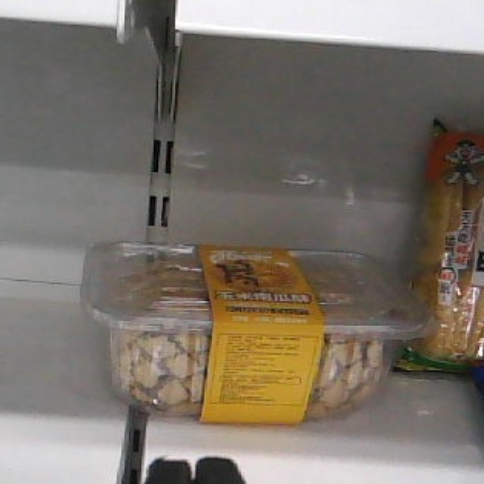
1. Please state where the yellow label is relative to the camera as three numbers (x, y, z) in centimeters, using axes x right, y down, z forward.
(4.8, 0.1, 49.0)
